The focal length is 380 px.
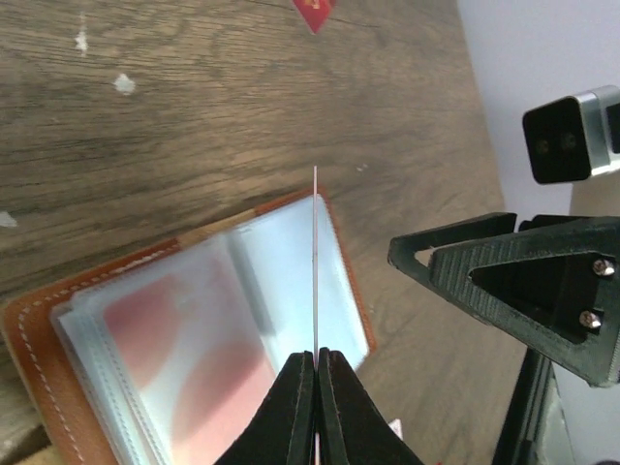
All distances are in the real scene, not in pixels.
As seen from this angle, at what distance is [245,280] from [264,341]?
2.7cm

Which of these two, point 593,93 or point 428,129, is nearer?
point 593,93

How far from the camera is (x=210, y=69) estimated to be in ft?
0.558

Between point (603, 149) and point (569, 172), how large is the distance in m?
0.021

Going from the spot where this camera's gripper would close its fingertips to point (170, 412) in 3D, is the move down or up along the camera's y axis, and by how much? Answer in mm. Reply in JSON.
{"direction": "down", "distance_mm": 20}

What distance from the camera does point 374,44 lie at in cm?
29.4

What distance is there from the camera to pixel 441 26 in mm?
422

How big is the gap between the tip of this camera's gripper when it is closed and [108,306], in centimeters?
6.2

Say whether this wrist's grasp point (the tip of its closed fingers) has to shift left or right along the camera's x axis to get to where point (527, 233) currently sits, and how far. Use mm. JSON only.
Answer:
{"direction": "right", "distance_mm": 85}

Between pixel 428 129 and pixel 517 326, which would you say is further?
pixel 428 129

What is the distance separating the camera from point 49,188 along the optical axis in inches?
4.59

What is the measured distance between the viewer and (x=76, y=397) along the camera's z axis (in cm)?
9.7

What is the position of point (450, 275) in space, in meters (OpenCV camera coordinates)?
(0.056, 0.016, 0.154)

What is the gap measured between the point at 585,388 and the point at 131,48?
749 millimetres

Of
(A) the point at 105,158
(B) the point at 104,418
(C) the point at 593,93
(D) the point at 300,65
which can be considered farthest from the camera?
(D) the point at 300,65

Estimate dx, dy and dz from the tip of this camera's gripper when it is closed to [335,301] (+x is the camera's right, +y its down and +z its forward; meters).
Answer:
(0.011, 0.000, 0.102)

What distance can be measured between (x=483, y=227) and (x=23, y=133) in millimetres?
210

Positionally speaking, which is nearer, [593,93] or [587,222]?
[587,222]

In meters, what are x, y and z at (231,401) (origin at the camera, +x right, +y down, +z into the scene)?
(-0.030, 0.060, 0.136)

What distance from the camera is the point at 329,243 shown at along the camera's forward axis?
201 mm

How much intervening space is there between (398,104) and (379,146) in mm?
59

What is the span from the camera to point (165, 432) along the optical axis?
11.3 centimetres

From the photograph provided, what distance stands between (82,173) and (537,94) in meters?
0.562

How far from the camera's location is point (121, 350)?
108mm

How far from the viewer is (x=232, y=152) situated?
173 millimetres

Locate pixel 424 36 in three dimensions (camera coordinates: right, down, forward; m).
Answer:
(0.111, -0.201, 0.378)

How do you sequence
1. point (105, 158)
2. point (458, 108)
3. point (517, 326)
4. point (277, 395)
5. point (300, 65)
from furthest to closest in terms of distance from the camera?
point (458, 108) → point (300, 65) → point (517, 326) → point (105, 158) → point (277, 395)
